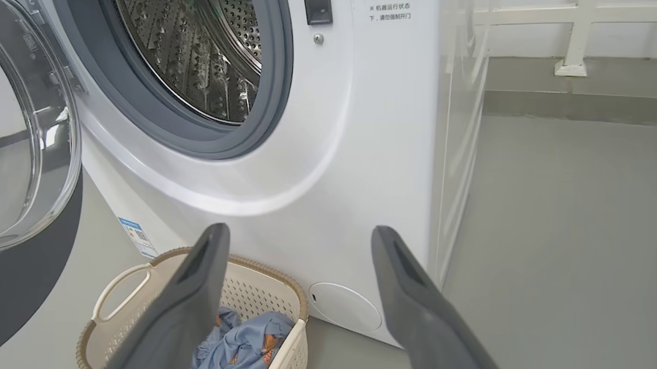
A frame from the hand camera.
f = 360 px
the point at (511, 333) to the point at (640, 241) dist (cm) = 29.5
the point at (482, 223) distance from viewpoint (cm) = 70.2
farther from lens, the point at (531, 62) or the point at (468, 300) = point at (531, 62)
camera range to the point at (640, 241) (cm) = 62.8
the point at (214, 364) depth (cm) = 41.6
camera-to-point at (652, 13) distance (cm) = 84.8
the point at (511, 333) z-depth (cm) = 52.6
true distance the point at (468, 300) to the point at (482, 223) (cm) = 17.8
